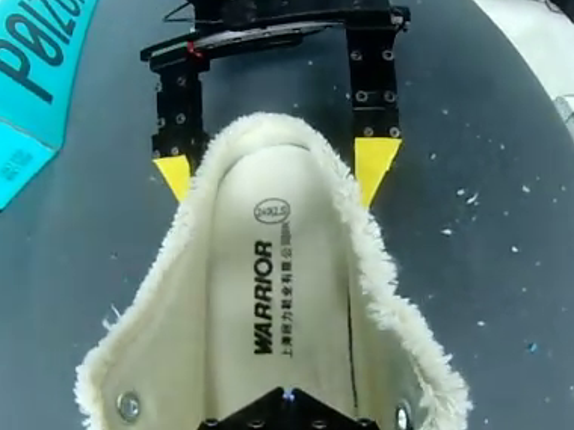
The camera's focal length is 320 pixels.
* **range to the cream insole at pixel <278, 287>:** 13.3 centimetres
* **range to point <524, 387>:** 11.4 centimetres
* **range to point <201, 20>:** 14.2 centimetres
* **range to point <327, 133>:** 18.3 centimetres
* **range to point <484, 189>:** 15.2 centimetres
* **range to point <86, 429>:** 16.3 centimetres
